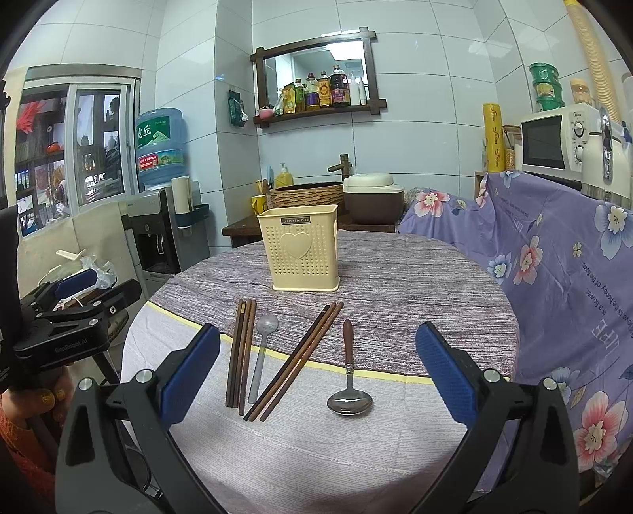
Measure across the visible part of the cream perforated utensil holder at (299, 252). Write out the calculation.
Real span ≈ 13.5 cm
Edges: (265, 249), (336, 247)
Span in the image = √((336 − 265)² + (249 − 247)²) = 71 px
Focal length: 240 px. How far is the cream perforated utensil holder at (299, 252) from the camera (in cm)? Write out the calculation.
Depth = focal length × real span ÷ span in the image = 240 × 13.5 ÷ 71 = 45.6 cm
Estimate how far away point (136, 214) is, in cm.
96.5
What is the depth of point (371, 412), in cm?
20.9
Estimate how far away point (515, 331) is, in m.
0.265
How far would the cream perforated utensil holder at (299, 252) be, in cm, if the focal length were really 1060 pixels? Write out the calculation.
Depth = focal length × real span ÷ span in the image = 1060 × 13.5 ÷ 71 = 201.5 cm
